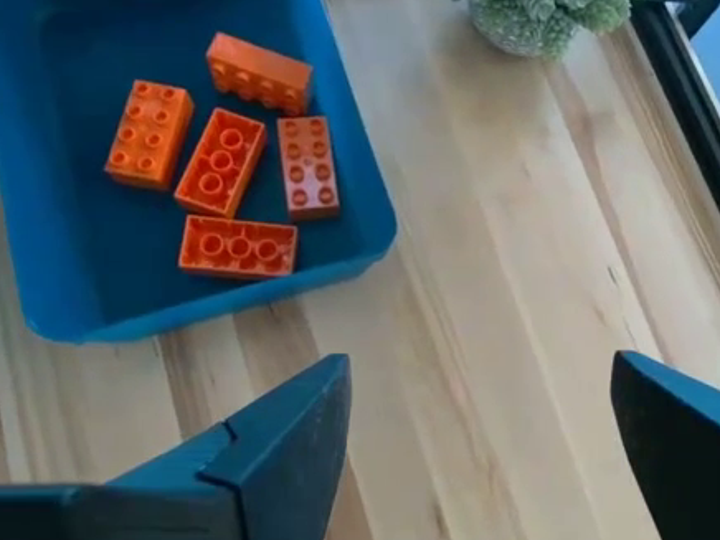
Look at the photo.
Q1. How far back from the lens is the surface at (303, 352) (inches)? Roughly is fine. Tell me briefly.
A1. Seen from the camera, the surface at (303, 352) lies at a depth of 14 inches.

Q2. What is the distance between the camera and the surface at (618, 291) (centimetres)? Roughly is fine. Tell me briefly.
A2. From where the picture was taken, the surface at (618, 291) is about 36 centimetres away.

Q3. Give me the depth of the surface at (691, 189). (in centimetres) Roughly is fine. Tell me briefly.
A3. The depth of the surface at (691, 189) is 39 centimetres.

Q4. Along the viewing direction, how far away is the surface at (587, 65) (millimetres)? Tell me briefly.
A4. From where the picture was taken, the surface at (587, 65) is about 413 millimetres away.

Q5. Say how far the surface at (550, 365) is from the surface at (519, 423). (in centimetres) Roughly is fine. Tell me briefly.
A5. Straight-line distance, the surface at (550, 365) to the surface at (519, 423): 4 centimetres.

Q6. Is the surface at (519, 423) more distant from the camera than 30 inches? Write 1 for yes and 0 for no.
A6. 0

